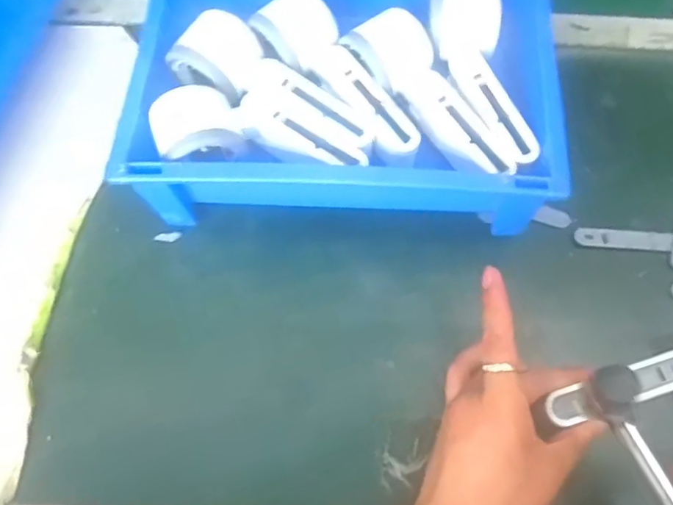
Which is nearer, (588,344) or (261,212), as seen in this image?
(588,344)

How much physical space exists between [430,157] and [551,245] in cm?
11.9

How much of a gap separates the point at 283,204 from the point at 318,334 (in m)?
0.10

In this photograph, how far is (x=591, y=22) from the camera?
523 mm

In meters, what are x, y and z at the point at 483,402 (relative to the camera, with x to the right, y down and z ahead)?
(0.087, 0.088, 0.331)

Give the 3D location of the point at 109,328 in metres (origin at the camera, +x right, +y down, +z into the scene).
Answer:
(-0.165, 0.056, 0.438)

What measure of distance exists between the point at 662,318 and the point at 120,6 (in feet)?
1.81

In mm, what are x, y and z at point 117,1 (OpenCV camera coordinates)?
(-211, -244, 566)

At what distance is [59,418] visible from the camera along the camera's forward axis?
1.359 ft

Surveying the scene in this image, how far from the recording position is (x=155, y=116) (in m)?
0.41

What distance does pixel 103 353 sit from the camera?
1.415 feet

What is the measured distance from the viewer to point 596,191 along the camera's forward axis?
45.2 centimetres

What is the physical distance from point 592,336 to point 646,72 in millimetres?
261

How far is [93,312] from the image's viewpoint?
1.454 ft

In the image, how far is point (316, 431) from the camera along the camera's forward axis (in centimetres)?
40.1

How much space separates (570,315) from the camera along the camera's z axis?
42.1cm

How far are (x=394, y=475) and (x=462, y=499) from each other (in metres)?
0.07

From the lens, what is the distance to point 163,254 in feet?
1.50

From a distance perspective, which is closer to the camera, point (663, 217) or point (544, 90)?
point (544, 90)

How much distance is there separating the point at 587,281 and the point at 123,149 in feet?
1.15
